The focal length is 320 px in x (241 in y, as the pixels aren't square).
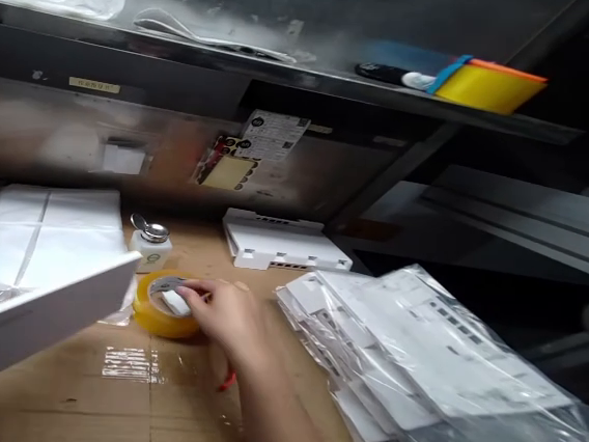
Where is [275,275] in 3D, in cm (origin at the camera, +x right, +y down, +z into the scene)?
(-3.5, 13.3, 64.4)

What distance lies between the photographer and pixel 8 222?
0.38 metres

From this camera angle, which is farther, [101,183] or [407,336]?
[101,183]

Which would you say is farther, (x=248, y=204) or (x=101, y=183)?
(x=248, y=204)

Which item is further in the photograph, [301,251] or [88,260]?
[301,251]

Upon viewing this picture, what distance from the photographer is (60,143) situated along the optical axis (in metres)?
0.51

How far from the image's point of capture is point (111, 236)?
462 mm

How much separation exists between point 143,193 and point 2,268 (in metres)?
0.34

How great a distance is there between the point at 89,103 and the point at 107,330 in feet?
2.12

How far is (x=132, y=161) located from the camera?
20.26 inches

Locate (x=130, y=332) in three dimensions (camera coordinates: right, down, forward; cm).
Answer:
(-19.8, 19.5, 38.7)

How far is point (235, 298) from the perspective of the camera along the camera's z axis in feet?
1.20

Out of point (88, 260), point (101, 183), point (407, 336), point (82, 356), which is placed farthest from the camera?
point (101, 183)

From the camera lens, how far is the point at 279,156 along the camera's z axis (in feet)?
2.08

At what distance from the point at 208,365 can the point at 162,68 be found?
0.72 m

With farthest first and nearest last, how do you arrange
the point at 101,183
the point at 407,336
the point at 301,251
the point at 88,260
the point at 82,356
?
the point at 301,251, the point at 101,183, the point at 407,336, the point at 88,260, the point at 82,356

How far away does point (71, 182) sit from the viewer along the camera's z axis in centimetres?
52.0

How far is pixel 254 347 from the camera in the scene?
33.2cm

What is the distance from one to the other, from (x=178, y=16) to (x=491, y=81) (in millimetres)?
389

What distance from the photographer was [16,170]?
46.9cm

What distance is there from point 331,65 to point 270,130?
5.51 inches

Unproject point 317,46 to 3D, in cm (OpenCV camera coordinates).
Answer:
(3.1, -32.8, 51.2)

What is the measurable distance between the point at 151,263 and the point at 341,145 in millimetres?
444
